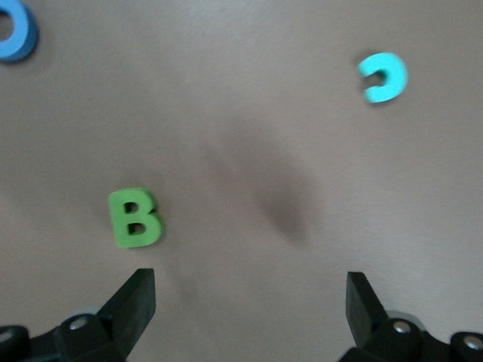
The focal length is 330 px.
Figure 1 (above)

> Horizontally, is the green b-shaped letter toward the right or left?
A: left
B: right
A: left
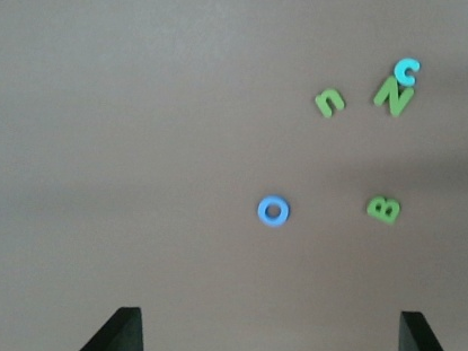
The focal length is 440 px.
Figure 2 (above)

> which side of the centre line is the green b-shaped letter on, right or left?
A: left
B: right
B: right
